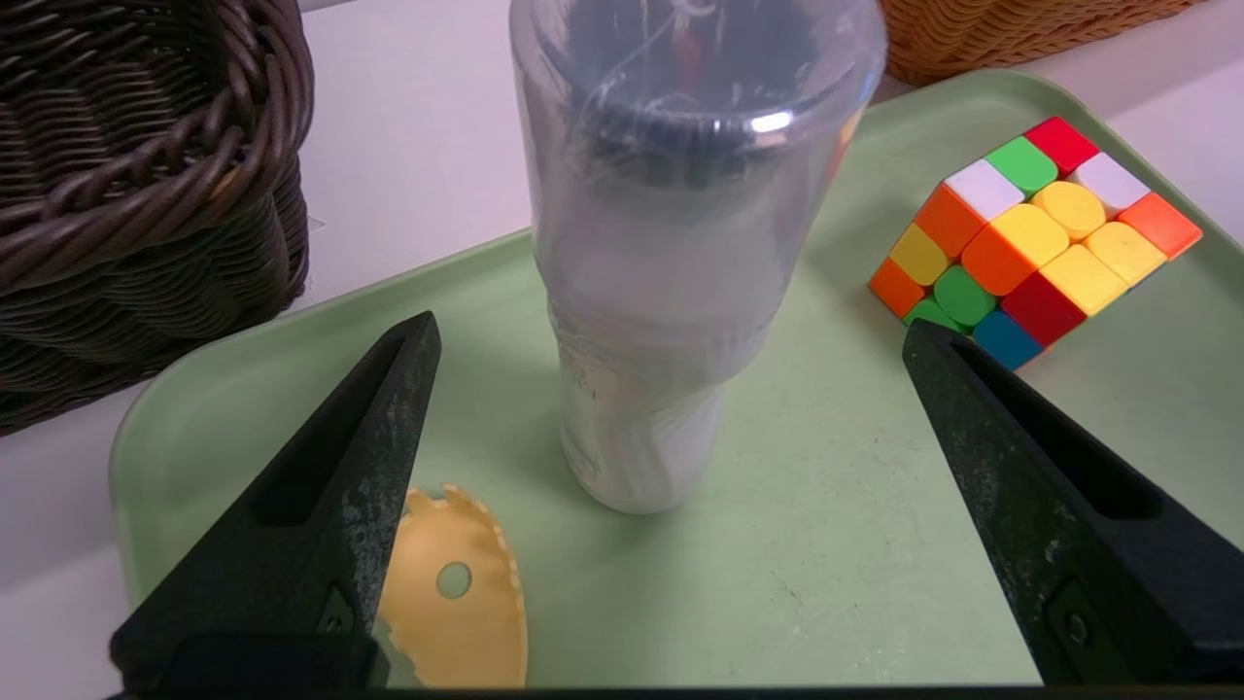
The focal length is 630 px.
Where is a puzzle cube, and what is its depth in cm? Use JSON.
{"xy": [1043, 229], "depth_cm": 17.6}
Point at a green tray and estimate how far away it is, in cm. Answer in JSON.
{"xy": [810, 579], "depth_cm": 18.4}
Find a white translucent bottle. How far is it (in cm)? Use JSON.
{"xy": [693, 98], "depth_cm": 5.7}
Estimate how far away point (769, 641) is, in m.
0.176
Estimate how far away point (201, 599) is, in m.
0.065
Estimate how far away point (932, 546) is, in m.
0.191
